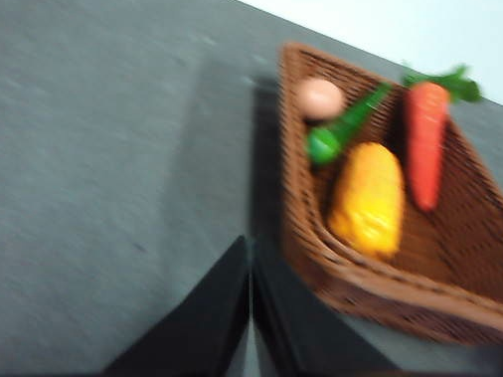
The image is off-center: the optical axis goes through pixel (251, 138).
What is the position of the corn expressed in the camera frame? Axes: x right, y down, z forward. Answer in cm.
(7.7, 3.9, 29.7)
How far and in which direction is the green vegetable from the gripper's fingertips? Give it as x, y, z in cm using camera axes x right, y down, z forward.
(8.2, -4.0, 28.4)
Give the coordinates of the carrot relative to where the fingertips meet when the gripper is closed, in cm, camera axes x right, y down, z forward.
(16.3, -2.4, 30.4)
